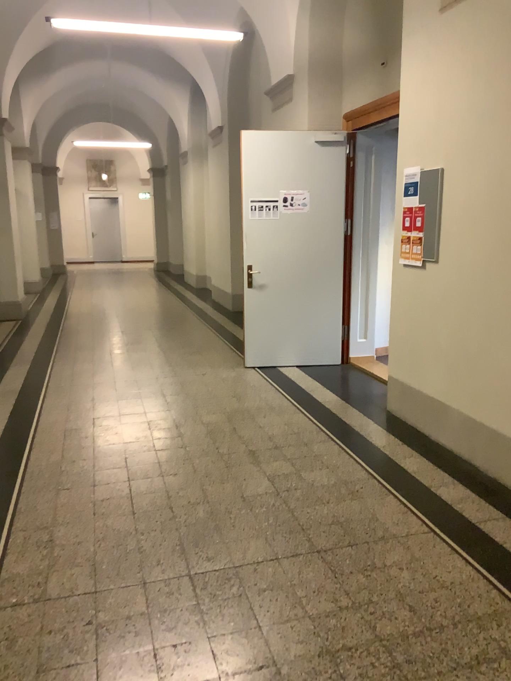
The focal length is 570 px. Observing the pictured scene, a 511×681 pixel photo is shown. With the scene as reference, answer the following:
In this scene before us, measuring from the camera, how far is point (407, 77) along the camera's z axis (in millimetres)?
3965

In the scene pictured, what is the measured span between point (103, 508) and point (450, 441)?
225cm

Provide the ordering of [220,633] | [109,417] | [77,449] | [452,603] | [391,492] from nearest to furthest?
[220,633] → [452,603] → [391,492] → [77,449] → [109,417]

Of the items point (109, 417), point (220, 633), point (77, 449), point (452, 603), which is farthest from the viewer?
point (109, 417)

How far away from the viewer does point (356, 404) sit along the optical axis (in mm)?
4652

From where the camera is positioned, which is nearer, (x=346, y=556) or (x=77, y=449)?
(x=346, y=556)

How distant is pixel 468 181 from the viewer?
341 centimetres

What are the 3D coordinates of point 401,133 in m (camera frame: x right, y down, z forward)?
(1.05, -1.42, 4.02)

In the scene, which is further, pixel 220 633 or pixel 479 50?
pixel 479 50

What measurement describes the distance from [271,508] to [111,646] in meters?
1.18

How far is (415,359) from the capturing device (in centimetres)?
412

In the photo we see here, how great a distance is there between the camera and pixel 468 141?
337cm

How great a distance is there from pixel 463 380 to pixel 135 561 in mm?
2256

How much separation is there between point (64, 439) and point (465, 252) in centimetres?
297

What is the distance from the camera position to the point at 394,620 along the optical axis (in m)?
2.18

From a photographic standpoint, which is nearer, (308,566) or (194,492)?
(308,566)

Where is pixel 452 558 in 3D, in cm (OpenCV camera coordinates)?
(90, 102, 257)

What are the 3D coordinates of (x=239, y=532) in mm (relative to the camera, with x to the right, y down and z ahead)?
(-74, 990, 2816)

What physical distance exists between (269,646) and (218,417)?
244cm

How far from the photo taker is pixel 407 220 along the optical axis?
156 inches

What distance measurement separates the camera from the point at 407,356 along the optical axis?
13.8 feet

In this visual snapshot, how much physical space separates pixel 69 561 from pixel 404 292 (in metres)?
2.82

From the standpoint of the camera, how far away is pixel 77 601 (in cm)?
230
